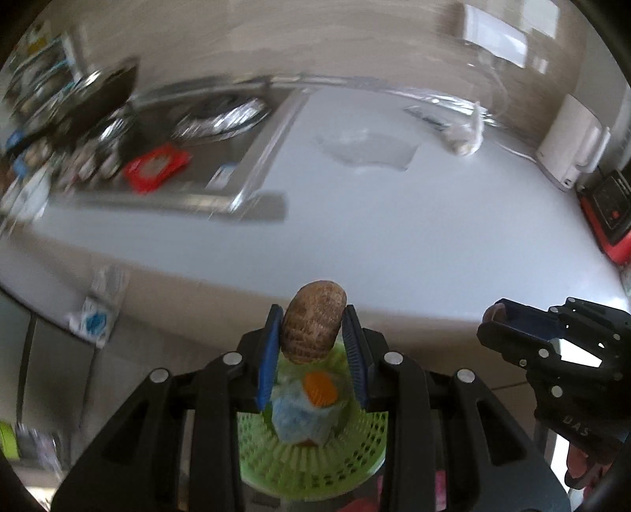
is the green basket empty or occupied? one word occupied
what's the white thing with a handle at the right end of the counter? an electric kettle
Depth ordering question: point (x=387, y=81) in front of point (x=111, y=258) relative to the camera? nope
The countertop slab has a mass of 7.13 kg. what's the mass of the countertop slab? The countertop slab has a mass of 7.13 kg.
Estimate depth: the brown ribbed shell at (x=313, y=324). I need it in centimeters. Just the number. 10.1
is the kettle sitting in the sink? No, it's standing on the counter.
Please tell me the depth of the green basket at (x=355, y=453) as seen from the camera. I need it in centimeters. Just the number. 31.3
What's the as-the-crow-flies distance from the green basket at (x=355, y=453) to the brown ribbed shell at (x=313, y=324)? I need it in centimeters. Just the number. 38.5
